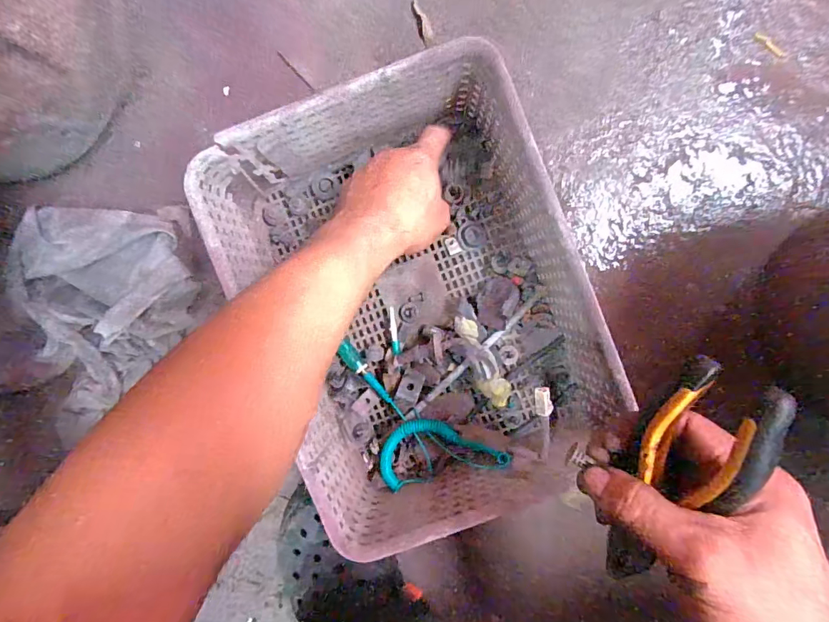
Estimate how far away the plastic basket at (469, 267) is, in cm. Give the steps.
Endpoints: (329, 89), (500, 517)
Physical size ≈ 41.0 cm
Size in the image = sqrt((500 - 329)^2 + (517 - 89)^2) = 461 px
Focal length ≈ 430 px
Depth = focal length * physical size / size in the image = 430 * 41.0 / 461 = 38.2 cm
